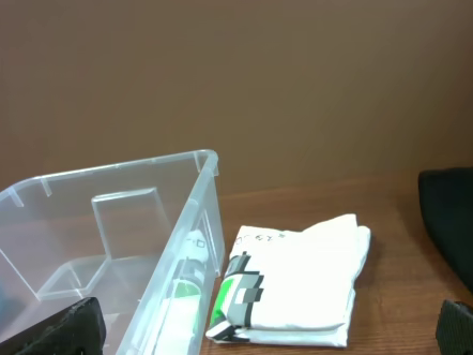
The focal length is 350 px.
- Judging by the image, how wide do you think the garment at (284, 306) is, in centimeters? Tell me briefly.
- In reality, the garment at (284, 306) is 13.2 centimeters wide.
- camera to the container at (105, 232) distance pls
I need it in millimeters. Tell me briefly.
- The container at (105, 232) is at a depth of 482 millimeters.
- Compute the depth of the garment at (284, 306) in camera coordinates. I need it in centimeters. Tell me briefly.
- The depth of the garment at (284, 306) is 31.8 centimeters.
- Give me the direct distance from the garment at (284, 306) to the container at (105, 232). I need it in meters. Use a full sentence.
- A straight line from the garment at (284, 306) to the container at (105, 232) would be 0.300 meters long.
